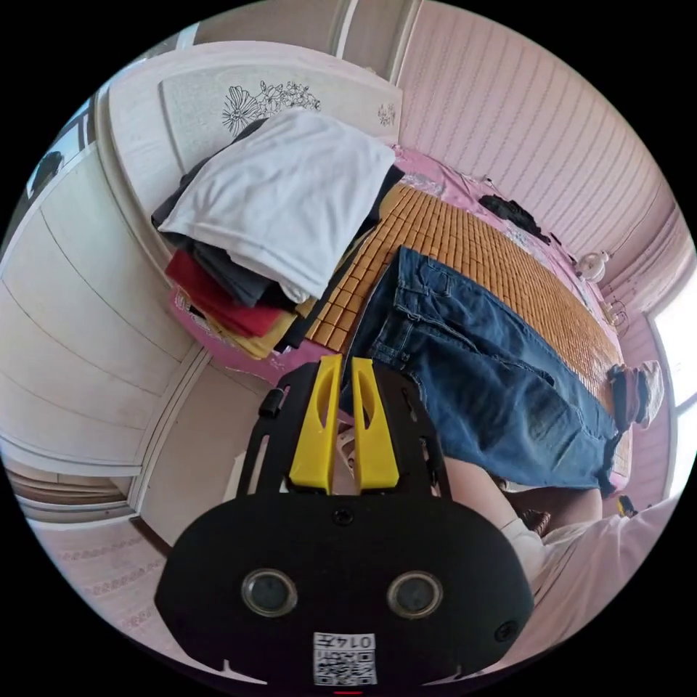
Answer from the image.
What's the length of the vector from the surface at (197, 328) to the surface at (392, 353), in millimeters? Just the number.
458
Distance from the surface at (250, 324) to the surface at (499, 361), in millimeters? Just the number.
410
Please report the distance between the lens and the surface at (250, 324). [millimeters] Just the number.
229
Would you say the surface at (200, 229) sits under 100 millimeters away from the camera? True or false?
False.
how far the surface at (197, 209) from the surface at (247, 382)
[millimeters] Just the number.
729
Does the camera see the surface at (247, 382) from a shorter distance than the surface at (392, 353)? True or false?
False.
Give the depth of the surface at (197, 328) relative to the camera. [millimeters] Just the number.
416
